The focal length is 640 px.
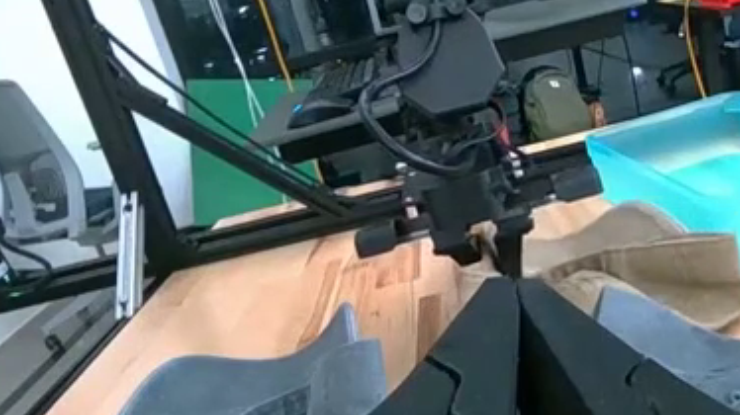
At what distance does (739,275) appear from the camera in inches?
16.35

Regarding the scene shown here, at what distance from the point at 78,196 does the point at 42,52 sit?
750 millimetres

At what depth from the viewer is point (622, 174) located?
23.30 inches

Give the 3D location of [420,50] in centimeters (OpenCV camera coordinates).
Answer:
(3.2, -9.7, 39.5)

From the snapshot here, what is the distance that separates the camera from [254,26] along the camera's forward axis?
3.784m

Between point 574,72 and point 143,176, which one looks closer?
point 143,176

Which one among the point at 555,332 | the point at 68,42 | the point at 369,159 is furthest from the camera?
the point at 369,159

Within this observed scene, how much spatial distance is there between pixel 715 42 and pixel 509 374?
2765mm

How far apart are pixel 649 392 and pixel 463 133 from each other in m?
0.375

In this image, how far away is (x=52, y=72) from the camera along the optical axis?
3.336 meters

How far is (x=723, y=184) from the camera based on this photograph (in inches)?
24.18

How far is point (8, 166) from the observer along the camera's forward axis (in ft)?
10.537

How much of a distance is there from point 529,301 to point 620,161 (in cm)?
54.3

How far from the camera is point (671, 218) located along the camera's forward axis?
482 millimetres

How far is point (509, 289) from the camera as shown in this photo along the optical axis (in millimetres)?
98

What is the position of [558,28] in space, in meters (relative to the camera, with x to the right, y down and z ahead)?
(0.355, -0.336, 1.163)

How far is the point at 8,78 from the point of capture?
321.8cm

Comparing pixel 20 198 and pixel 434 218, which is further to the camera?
pixel 20 198

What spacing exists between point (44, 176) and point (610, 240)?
10.352 ft

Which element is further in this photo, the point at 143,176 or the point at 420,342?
the point at 143,176

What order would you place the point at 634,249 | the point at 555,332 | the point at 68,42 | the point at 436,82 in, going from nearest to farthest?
the point at 555,332
the point at 436,82
the point at 634,249
the point at 68,42

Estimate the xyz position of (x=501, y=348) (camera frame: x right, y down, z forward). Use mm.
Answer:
(16, 17, 76)

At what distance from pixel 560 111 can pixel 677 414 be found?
344.7 cm
